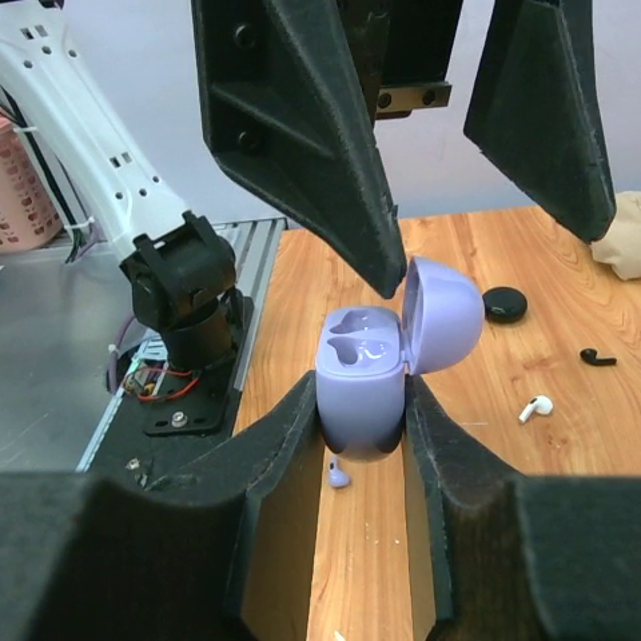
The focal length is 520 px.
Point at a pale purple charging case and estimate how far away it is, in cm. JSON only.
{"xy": [366, 350], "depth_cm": 12.0}
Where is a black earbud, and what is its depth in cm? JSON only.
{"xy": [588, 354], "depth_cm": 48.5}
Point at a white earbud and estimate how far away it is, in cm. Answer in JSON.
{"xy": [541, 406], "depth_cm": 44.0}
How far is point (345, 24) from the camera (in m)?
0.156
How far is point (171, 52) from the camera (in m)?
0.632
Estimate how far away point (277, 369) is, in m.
0.520
